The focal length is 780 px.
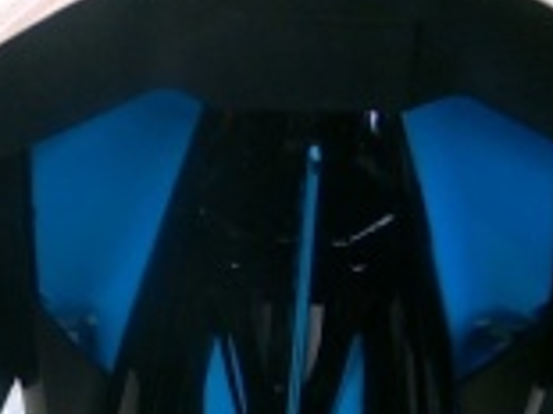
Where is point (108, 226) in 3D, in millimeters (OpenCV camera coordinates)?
(-17, 2, 75)

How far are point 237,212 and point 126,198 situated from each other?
11 millimetres

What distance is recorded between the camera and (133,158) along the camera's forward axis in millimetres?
74

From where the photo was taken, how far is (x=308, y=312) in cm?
7.9

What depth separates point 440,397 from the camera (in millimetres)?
81

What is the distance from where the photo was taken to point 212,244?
7.9 centimetres

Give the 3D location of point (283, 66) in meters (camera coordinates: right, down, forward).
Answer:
(0.000, -0.012, 0.064)

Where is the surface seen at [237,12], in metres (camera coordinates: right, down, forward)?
(-0.003, -0.016, 0.062)

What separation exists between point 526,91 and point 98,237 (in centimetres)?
4.2

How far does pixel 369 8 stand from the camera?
0.061 metres

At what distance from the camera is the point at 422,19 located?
62 mm

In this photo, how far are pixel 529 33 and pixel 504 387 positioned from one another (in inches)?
1.47

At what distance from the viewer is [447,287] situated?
7.8cm

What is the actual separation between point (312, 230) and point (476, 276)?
16 millimetres

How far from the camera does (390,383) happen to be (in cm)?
8.2

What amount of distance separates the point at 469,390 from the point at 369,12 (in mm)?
40

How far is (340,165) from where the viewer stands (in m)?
0.078
